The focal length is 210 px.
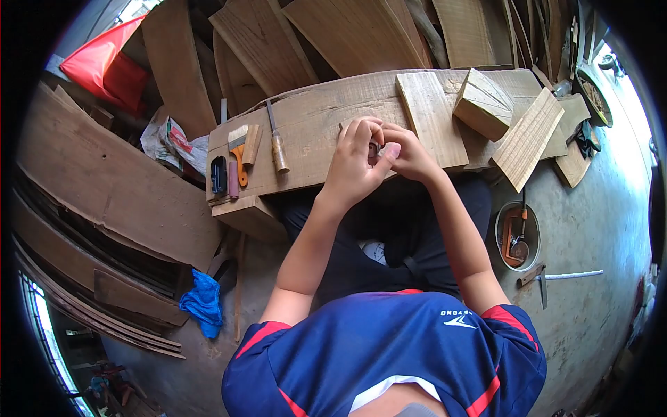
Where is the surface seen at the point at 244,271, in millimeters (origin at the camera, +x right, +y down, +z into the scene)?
(-422, 255, 877)

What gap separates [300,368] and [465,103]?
572 millimetres

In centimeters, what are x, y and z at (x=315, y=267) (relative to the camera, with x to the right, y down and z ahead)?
(-3.8, 9.1, 36.7)

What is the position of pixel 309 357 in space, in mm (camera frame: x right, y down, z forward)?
(-32, 164, 206)

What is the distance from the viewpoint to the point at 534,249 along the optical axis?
1.671ft

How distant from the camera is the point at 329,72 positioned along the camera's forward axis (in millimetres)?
752

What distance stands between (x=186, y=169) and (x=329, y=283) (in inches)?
30.24

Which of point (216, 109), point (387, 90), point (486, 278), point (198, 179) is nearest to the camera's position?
point (486, 278)

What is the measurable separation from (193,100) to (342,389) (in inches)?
38.26

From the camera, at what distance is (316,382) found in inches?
6.69

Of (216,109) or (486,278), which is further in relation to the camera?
(216,109)

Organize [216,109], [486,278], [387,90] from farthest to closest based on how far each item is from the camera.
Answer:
[216,109] > [387,90] > [486,278]

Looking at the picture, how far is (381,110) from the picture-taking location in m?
0.505

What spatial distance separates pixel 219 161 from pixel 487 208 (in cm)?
78.1

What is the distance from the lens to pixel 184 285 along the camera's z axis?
1.033m

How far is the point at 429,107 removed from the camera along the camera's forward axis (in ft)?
1.468

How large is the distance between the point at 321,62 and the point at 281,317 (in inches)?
35.36

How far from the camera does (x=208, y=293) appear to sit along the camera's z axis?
812mm

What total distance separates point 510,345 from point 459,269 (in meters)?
0.204

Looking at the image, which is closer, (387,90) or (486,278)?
(486,278)

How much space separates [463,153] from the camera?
17.04 inches

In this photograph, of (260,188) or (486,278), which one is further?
(260,188)

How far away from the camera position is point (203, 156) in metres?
0.737
